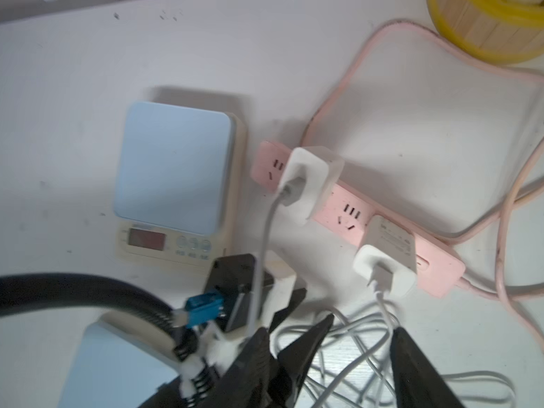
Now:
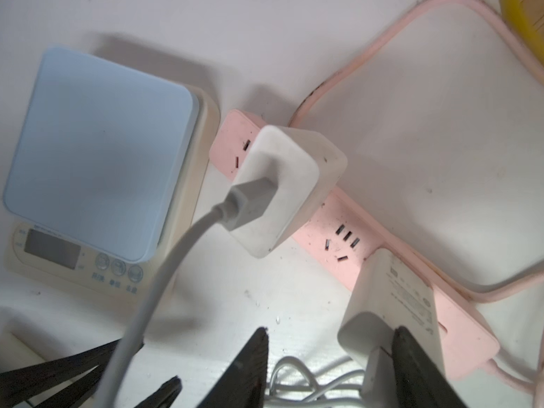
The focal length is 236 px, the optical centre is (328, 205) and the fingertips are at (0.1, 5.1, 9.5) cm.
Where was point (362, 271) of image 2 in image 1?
[365, 232]
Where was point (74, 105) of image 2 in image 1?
[154, 137]
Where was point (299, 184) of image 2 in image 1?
[318, 177]
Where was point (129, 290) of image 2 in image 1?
[202, 258]
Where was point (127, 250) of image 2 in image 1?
[200, 228]
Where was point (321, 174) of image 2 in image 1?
[329, 169]
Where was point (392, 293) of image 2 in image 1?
[381, 236]
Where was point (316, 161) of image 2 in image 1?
[326, 163]
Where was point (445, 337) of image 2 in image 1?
[428, 267]
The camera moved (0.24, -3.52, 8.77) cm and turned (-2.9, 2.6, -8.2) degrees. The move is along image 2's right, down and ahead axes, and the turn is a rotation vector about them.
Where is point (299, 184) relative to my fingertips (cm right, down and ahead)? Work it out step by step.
Same point in image 1: (318, 177)
Lens distortion: small, but non-square pixels can throw off triangulation
Depth ≈ 9.9 cm
Right of the camera = (x − centre x) × depth / focal length = (299 − 328) × 9.9 / 236 = -1.2 cm
Down from the camera = (y − centre y) × depth / focal length = (184 − 205) × 9.9 / 236 = -0.9 cm
From the fingertips = (right, down, depth) − fingertips = (-1.2, -0.9, 9.9) − (0.1, 5.1, 9.5) = (-1.3, -6.0, 0.4) cm
Between the fingers? no
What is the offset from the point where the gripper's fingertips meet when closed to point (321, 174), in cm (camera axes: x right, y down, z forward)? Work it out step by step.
Same point in image 1: (329, 169)
Lens distortion: small, but non-square pixels can throw off triangulation
Depth ≈ 10.0 cm
Right of the camera = (x − centre x) × depth / focal length = (321 − 328) × 10.0 / 236 = -0.3 cm
Down from the camera = (y − centre y) × depth / focal length = (174 − 205) × 10.0 / 236 = -1.3 cm
From the fingertips = (right, down, depth) − fingertips = (-0.3, -1.3, 10.0) − (0.1, 5.1, 9.5) = (-0.4, -6.4, 0.5) cm
Between the fingers? no
